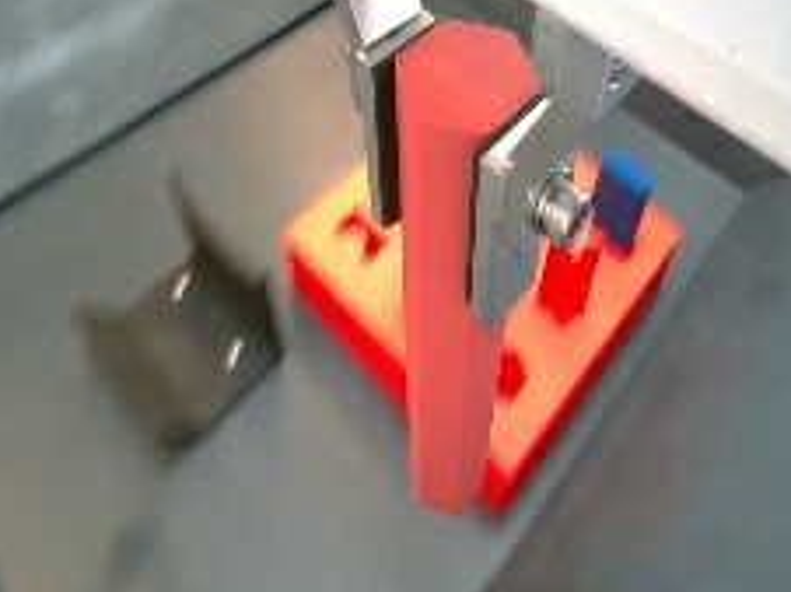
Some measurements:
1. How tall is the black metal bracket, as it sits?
4.9cm
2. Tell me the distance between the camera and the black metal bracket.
43.2cm
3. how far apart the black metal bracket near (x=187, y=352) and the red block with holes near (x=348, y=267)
14.0cm
